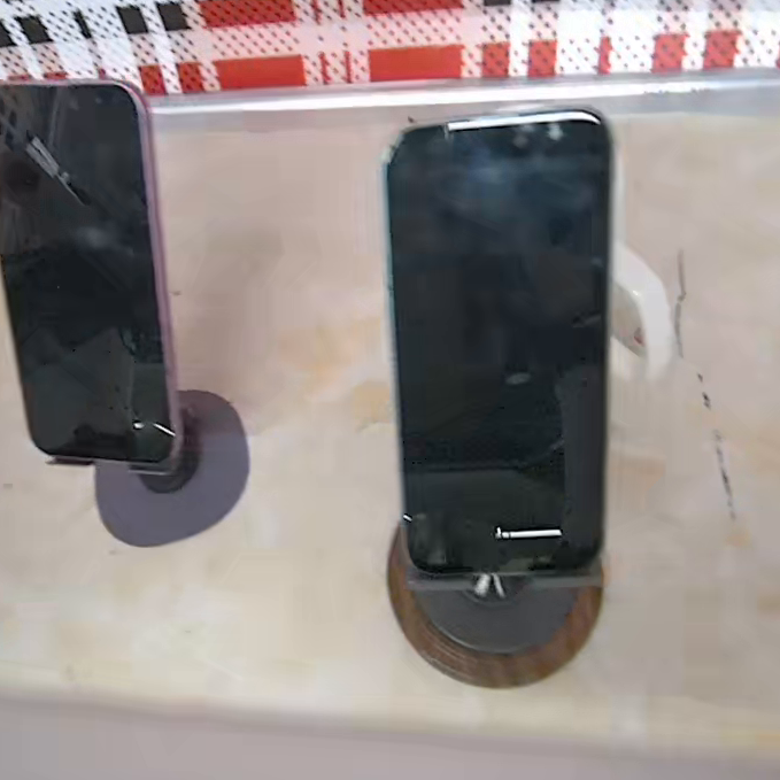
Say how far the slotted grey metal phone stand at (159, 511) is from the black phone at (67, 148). ~0.172 m
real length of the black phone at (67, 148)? ~0.144 m
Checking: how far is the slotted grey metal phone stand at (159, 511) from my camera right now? ~0.390 m
